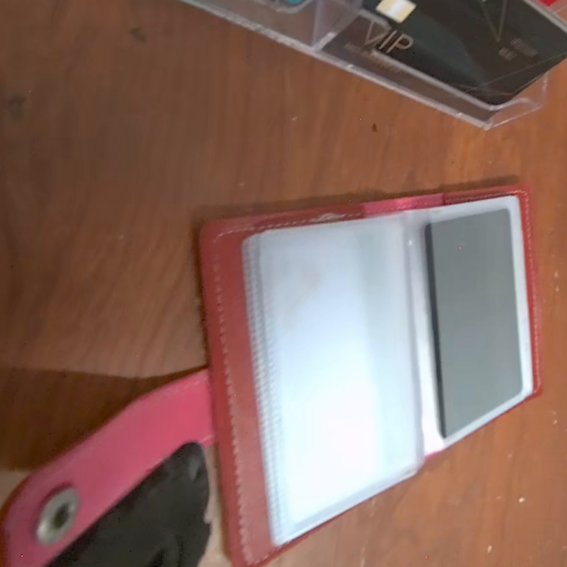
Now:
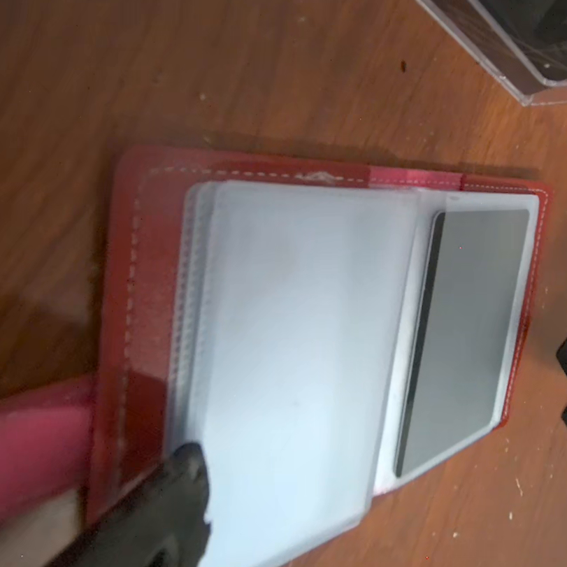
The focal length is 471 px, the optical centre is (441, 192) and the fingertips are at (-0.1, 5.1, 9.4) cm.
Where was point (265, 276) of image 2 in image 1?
[302, 291]
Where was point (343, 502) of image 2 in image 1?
[398, 458]
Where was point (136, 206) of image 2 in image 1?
[214, 258]
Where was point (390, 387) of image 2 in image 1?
[418, 365]
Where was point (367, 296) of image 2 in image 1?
[382, 296]
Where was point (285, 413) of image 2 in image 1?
[336, 389]
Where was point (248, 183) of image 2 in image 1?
[278, 230]
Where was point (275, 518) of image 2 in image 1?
[346, 469]
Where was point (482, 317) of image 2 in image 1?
[489, 302]
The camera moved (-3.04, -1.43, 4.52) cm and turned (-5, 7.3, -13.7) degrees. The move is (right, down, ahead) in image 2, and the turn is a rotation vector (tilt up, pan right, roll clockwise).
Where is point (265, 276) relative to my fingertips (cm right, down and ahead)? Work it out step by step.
Same point in image 1: (302, 291)
Lens distortion: small
Without the rotation = (302, 291) rotated by (5, -7.3, 13.7) degrees = (221, 209)
Shift in y = 209 - 276 = -67 px
Pixels from centre = 209 - 192 = 17 px
Depth = (focal length · move down - pixels from centre · move ahead) / shift = (471 · (-1.43) - 17 · 4.52) / (-67) = (-673.53 - 76.84) / (-67) = -750.37 / (-67) = 11.2 cm
Right of the camera = (x - centre x) · depth / focal length = (265 - 441) · 11.2 / 471 = -4.2 cm
Down from the camera = (y - centre y) · depth / focal length = (276 - 192) · 11.2 / 471 = 2.0 cm
From the fingertips = (right, down, depth) - fingertips = (-4.2, 2.0, 11.2) - (-0.1, 5.1, 9.4) = (-4.1, -3.1, 1.8) cm
If I closed now, would that point be between the fingertips? no
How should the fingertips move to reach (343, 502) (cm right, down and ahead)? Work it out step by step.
Same point in image 1: (398, 458)
Lens distortion: small
Without the rotation = (398, 458) rotated by (5, -7.3, 13.7) degrees = (284, 389)
Shift in y = 389 - 502 = -113 px
Pixels from centre = 389 - 192 = 197 px
Depth = (focal length · move down - pixels from centre · move ahead) / shift = (471 · (-1.43) - 197 · 4.52) / (-113) = (-673.53 - 890.44) / (-113) = -1563.97 / (-113) = 13.8 cm
Right of the camera ≈ -2.9 cm
Down from the camera ≈ 8.5 cm
From the fingertips = (right, down, depth) - fingertips = (-2.9, 8.5, 13.8) - (-0.1, 5.1, 9.4) = (-2.8, 3.4, 4.4) cm
If I closed now, would that point be between the fingertips? no
